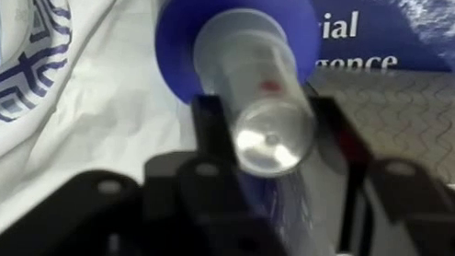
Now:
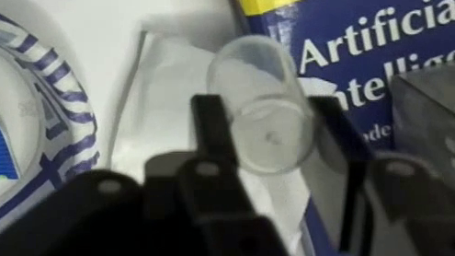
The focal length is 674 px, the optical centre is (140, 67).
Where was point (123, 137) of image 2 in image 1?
[87, 55]
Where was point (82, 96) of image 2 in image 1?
[67, 14]
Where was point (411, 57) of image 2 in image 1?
hidden
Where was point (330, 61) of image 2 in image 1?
hidden
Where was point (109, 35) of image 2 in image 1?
out of view
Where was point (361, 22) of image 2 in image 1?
hidden
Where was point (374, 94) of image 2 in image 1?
hidden
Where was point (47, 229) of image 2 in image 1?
on the gripper
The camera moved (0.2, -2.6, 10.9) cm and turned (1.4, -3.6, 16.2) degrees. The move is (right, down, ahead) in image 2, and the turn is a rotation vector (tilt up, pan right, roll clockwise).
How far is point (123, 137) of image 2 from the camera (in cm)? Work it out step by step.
Match in image 1: (87, 55)
Lens distortion: small
With the camera's turn undone = (87, 55) rotated by (-1.4, 3.6, -16.2) degrees = (130, 81)
Disparity in y = 81 - 137 = -56 px
Pixels from centre = 81 - 67 = 14 px
Depth = (focal length * move down - pixels from centre * move ahead) / disparity = (674 * (-2.6) - 14 * 10.9) / (-56) = (-1752.4 - 152.6) / (-56) = -1905 / (-56) = 34.0 cm
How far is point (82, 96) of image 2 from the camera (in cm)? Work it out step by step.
Match in image 1: (67, 14)
Lens distortion: small
With the camera's turn undone = (67, 14) rotated by (-1.4, 3.6, -16.2) degrees = (100, 47)
Disparity in y = 47 - 96 = -49 px
Pixels from centre = 47 - 67 = -20 px
Depth = (focal length * move down - pixels from centre * move ahead) / disparity = (674 * (-2.6) - (-20) * 10.9) / (-49) = (-1752.4 - (-218)) / (-49) = -1534.4 / (-49) = 31.3 cm
